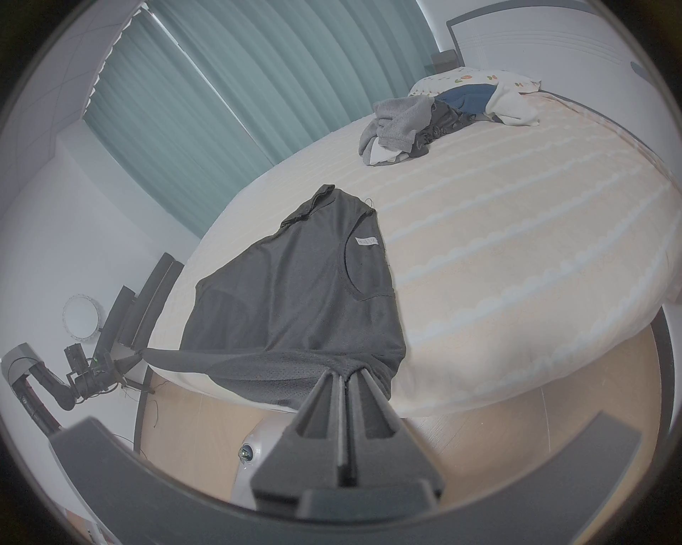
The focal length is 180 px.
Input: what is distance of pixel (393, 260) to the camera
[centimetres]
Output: approx. 24.6 cm
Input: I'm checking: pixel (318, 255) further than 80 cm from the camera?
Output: no
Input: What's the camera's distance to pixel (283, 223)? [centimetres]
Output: approx. 44.2 cm
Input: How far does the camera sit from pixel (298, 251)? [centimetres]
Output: approx. 36.0 cm
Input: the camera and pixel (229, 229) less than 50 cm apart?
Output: no
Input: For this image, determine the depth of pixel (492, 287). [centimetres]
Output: approx. 15.9 cm
